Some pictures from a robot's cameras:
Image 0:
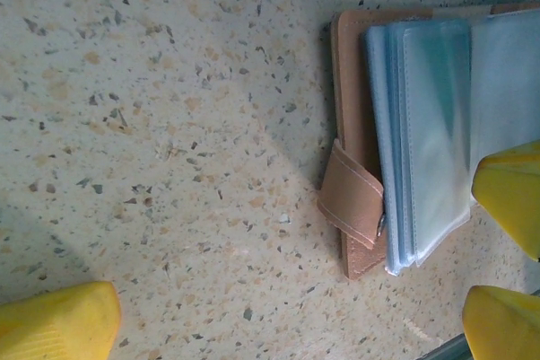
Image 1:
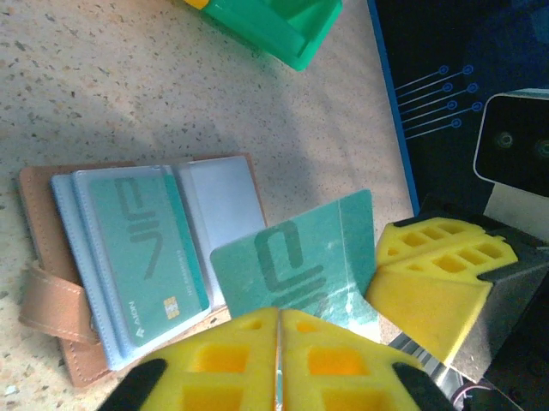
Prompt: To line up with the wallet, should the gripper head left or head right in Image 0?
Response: Right.

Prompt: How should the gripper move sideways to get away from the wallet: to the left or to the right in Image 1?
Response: Right.

